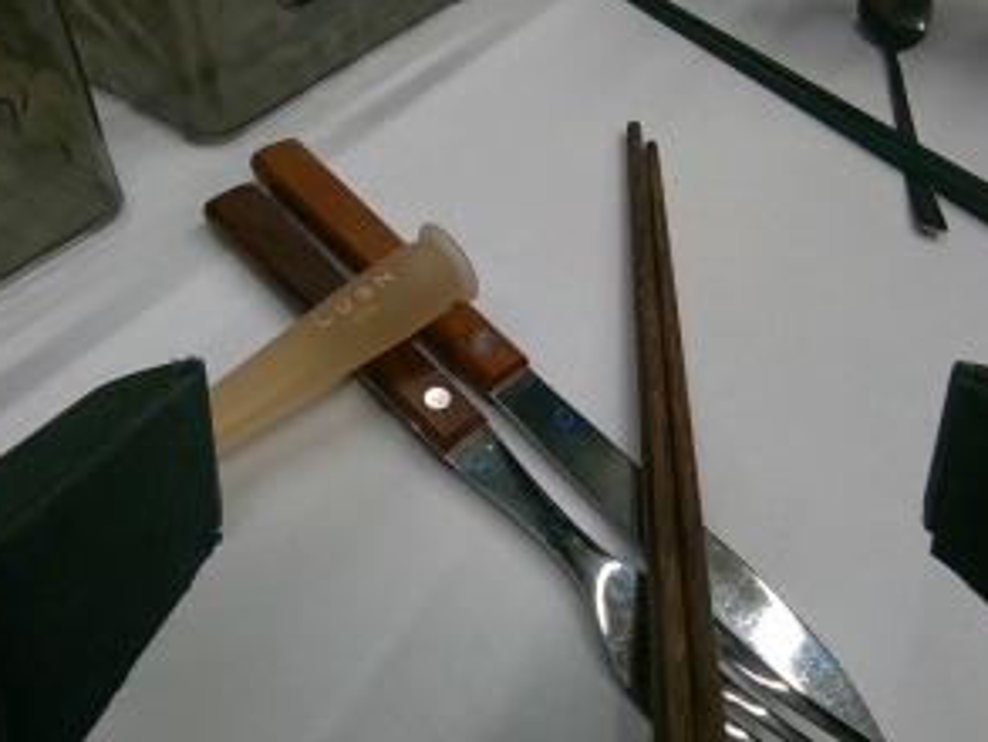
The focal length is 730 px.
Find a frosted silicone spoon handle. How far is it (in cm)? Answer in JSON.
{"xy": [409, 288], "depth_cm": 16.1}
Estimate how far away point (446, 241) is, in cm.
16.7
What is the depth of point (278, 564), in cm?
14.2
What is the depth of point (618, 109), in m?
0.265
